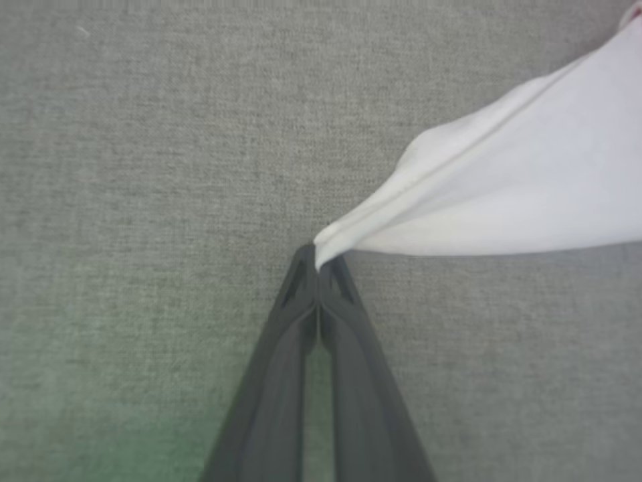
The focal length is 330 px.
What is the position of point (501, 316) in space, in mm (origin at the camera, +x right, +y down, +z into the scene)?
(57, 24, 101)

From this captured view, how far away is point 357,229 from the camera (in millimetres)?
101

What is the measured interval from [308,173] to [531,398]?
0.100 metres

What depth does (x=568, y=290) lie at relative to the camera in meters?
0.104

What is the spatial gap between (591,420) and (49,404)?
16.4 cm

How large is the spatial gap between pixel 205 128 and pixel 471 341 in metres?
0.108

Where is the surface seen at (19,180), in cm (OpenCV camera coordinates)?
(-9.5, -1.9, 10.1)

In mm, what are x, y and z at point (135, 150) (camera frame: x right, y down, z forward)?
(-59, -29, 104)

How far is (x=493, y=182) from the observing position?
101 mm

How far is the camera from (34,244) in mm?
98

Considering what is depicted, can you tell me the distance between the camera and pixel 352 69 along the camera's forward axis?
4.47 inches

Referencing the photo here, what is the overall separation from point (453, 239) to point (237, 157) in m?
0.074

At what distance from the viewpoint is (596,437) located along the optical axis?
10.0 centimetres

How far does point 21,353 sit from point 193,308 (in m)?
0.050

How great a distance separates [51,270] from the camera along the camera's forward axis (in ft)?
0.316

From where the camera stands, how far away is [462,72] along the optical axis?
0.380 ft

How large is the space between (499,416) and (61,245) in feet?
0.467

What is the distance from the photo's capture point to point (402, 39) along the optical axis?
0.117m

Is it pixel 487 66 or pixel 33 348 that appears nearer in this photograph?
pixel 33 348
